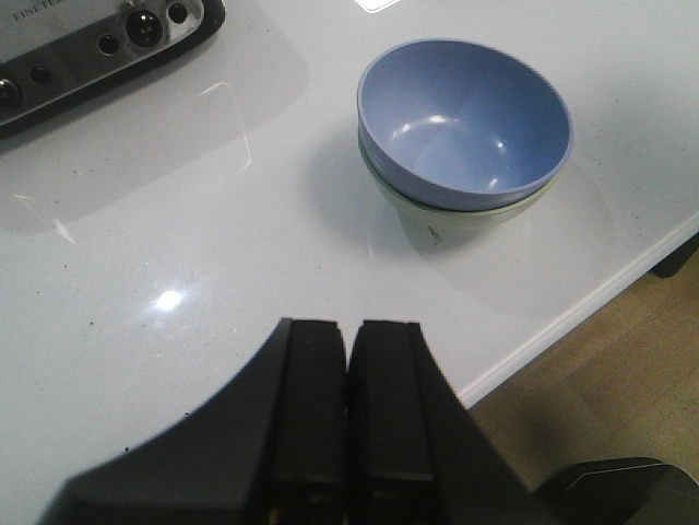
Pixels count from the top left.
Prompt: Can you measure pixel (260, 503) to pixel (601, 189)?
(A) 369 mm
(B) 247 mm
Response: (A) 369 mm

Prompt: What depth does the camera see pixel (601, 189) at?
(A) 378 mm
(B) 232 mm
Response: (A) 378 mm

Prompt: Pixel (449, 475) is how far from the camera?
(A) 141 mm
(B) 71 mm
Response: (B) 71 mm

